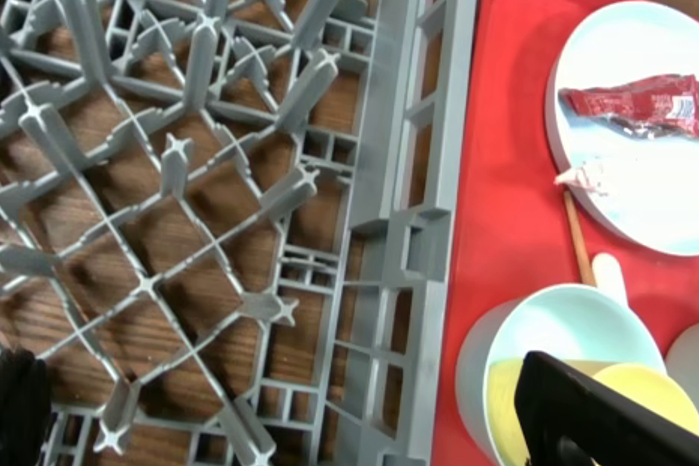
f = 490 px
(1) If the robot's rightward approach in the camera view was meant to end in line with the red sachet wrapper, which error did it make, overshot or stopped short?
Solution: Stopped short
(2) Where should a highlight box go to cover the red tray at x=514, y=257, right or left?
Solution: Right
